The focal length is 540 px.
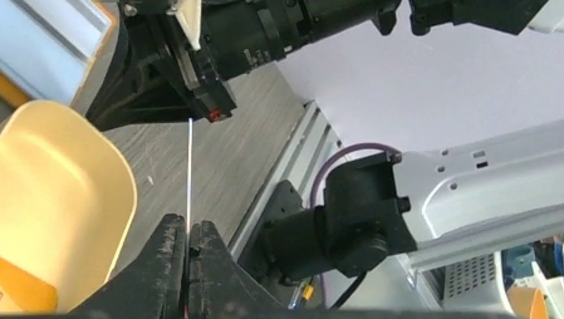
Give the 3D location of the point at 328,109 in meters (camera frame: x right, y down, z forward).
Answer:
(0.064, -0.072, 0.808)

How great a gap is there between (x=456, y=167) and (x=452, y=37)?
32.1 cm

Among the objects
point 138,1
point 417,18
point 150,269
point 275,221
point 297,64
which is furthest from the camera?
point 297,64

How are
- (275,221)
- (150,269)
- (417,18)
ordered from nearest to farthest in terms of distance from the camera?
(150,269)
(417,18)
(275,221)

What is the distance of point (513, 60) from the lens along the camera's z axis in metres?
0.720

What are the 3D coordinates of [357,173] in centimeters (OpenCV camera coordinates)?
(6.3, 1.3, 48.9)

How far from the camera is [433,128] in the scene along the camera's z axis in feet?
2.589

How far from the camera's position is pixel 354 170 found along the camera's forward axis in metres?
0.493

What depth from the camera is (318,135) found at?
0.773m

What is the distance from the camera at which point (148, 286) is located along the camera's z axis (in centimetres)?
9.1

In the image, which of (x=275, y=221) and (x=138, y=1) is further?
(x=275, y=221)

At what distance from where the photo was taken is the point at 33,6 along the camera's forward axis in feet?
1.279

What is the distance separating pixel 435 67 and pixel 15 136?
560 millimetres

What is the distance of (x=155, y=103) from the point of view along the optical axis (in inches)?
13.61

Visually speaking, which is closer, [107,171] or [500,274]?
[107,171]

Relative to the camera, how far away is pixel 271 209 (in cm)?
57.4

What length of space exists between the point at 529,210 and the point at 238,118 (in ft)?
0.976

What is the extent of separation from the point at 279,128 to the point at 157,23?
1.373 ft

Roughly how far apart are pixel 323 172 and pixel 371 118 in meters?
0.151

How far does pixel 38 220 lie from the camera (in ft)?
1.100

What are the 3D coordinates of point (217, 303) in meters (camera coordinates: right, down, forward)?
(-0.010, 0.023, 0.085)

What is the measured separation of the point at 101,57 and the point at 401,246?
11.82 inches
